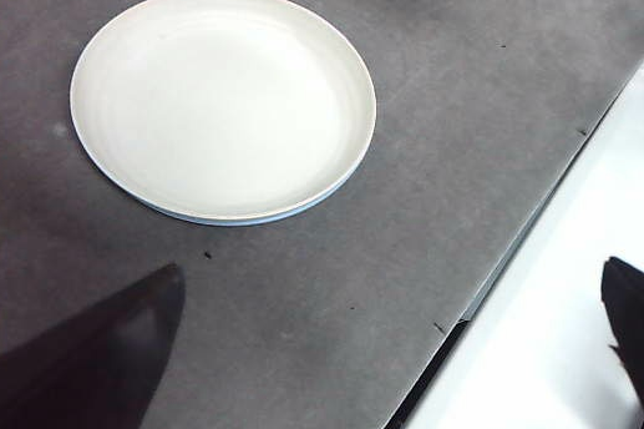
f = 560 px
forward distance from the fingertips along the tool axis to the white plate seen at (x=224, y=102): 29.9 centimetres.
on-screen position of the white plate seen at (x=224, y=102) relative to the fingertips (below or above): Above.
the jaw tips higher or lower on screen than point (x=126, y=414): Higher.
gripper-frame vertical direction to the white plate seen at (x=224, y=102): Down.
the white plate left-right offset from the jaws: 12.8 centimetres left.
